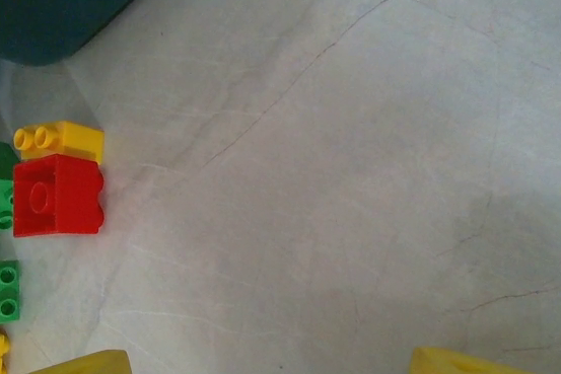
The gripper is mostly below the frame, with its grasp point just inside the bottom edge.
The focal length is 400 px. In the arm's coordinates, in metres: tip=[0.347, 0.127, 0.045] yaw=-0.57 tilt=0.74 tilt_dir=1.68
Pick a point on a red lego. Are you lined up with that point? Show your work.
Red lego: at (58, 187)
Spot straight below the gripper: (322, 342)
Offset right in the image ≈ -0.098 m
Offset up in the image ≈ 0.054 m
Image right, in the arm's axes = (cos(yaw), sin(yaw)) = (cos(-0.57), sin(-0.57)) = (0.842, -0.540)
Image up, in the arm's axes = (-sin(yaw), cos(yaw)) = (0.540, 0.842)
Move = offset right × image right + offset up × image up = -0.098 × (0.842, -0.540) + 0.054 × (0.540, 0.842) = (-0.053, 0.098) m
Goal = tip + move = (0.347, 0.127) + (-0.053, 0.098) = (0.294, 0.225) m
Distance to move = √((-0.053)² + 0.098²) = 0.111 m
Lined up (within 0.02 m)? 0.111 ≥ 0.02, so no
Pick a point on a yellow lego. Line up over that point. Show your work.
Yellow lego: at (58, 137)
Spot straight below the gripper: (322, 342)
Offset right in the image ≈ -0.105 m
Offset up in the image ≈ 0.077 m
Image right, in the arm's axes = (cos(yaw), sin(yaw)) = (cos(-0.57), sin(-0.57)) = (0.842, -0.540)
Image up, in the arm's axes = (-sin(yaw), cos(yaw)) = (0.540, 0.842)
Move = offset right × image right + offset up × image up = -0.105 × (0.842, -0.540) + 0.077 × (0.540, 0.842) = (-0.047, 0.122) m
Goal = tip + move = (0.347, 0.127) + (-0.047, 0.122) = (0.300, 0.249) m
Distance to move = √((-0.047)² + 0.122²) = 0.131 m
Lined up before moving (within 0.02 m)? 0.131 ≥ 0.02, so no
